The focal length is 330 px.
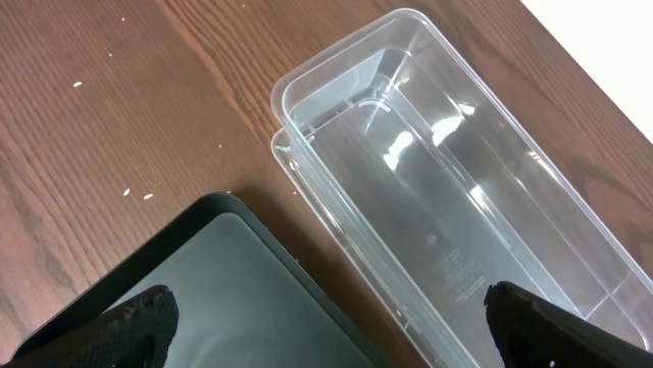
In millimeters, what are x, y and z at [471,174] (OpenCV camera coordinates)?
(142, -10, 328)

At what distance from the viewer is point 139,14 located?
32.6 cm

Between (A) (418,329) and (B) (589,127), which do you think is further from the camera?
(B) (589,127)

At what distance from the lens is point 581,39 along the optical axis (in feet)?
1.208

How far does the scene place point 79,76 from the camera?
30.2 cm

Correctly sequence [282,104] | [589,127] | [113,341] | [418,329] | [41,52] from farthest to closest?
[589,127]
[41,52]
[418,329]
[282,104]
[113,341]

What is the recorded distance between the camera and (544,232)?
323 millimetres

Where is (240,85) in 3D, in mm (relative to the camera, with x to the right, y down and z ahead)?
(-86, -96, 321)

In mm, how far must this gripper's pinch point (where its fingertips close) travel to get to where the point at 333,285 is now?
197

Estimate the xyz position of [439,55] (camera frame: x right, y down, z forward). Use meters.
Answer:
(0.106, -0.123, 0.317)

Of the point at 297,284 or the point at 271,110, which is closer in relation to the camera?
the point at 297,284

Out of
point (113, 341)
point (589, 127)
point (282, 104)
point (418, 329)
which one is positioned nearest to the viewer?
point (113, 341)

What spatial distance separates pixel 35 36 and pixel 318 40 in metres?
0.267

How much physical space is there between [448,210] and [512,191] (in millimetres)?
72

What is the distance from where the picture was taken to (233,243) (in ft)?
0.926

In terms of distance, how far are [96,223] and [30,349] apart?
9.5 centimetres

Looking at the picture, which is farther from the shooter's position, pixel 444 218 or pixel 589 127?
pixel 589 127

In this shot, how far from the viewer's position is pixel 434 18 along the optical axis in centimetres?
37.2

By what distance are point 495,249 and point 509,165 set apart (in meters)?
0.087

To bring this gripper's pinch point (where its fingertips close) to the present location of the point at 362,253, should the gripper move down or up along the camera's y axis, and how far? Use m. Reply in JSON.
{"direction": "down", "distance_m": 0.026}

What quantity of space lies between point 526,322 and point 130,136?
32.2cm

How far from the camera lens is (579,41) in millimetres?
372

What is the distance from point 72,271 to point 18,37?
0.736 ft

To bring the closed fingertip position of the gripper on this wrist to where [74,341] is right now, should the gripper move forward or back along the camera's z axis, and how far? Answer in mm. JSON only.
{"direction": "back", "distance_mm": 33}

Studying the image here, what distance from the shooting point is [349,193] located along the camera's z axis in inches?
12.13

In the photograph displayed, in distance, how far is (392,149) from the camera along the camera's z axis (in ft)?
1.063

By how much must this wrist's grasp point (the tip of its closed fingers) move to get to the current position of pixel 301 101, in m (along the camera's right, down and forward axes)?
(-0.019, -0.094, 0.148)
